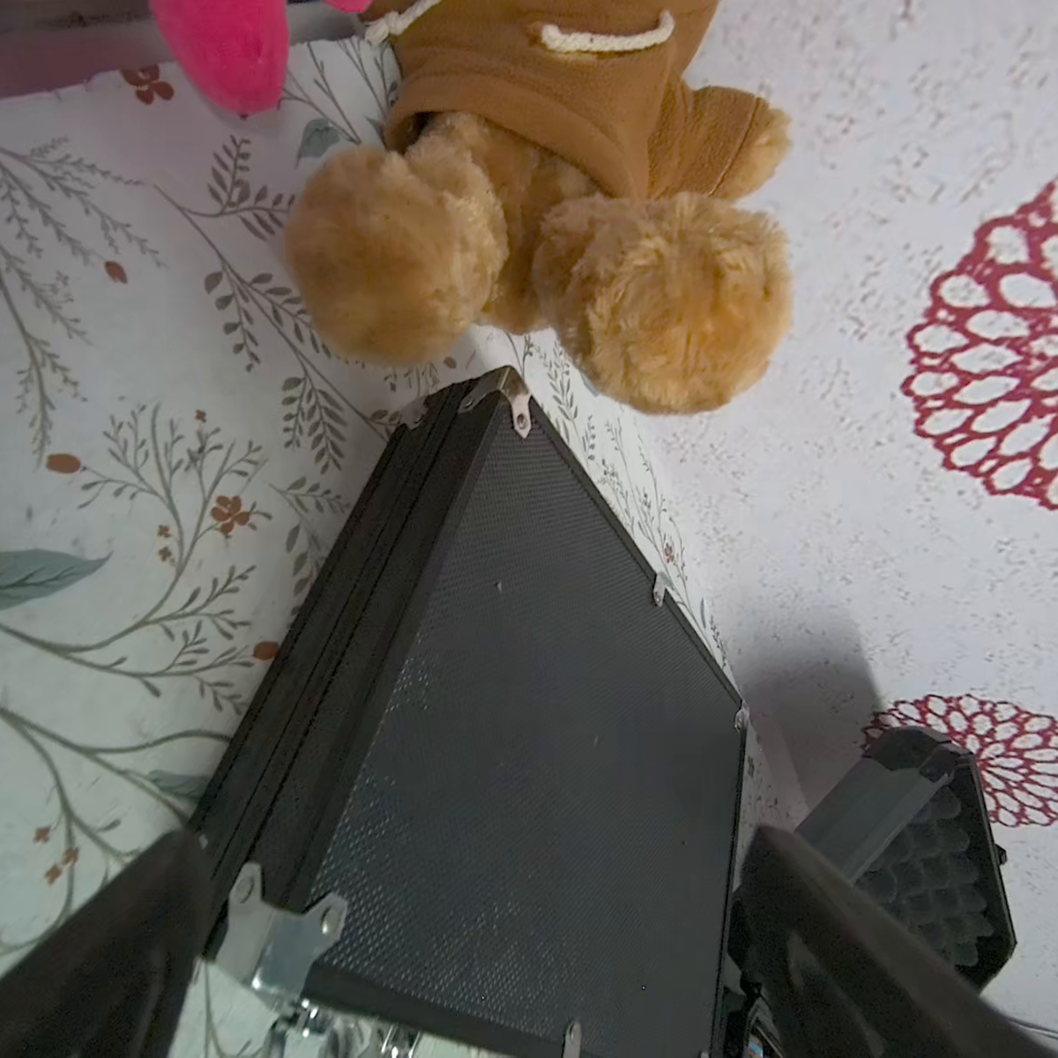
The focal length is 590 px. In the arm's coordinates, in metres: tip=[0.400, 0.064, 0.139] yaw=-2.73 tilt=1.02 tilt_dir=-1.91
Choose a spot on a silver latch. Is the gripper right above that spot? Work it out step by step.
Silver latch: at (276, 942)
Going straight down, the gripper lands at: (175, 765)
Gap right in the picture ≈ 0.002 m
Gap up in the picture ≈ -0.029 m
Picture right, in the arm's axes = (cos(yaw), sin(yaw)) = (cos(-2.73), sin(-2.73)) = (-0.916, -0.400)
Picture up, in the arm's axes = (-sin(yaw), cos(yaw)) = (0.400, -0.916)
Move = gap right · picture right + gap up · picture up = 0.002 · (-0.916, -0.400) + (-0.029) · (0.400, -0.916) = (-0.013, 0.026) m
Goal = tip + move = (0.400, 0.064) + (-0.013, 0.026) = (0.387, 0.090) m
Distance to move = √((-0.013)² + 0.026²) = 0.029 m
Lined up (within 0.02 m)? 0.029 ≥ 0.02, so no
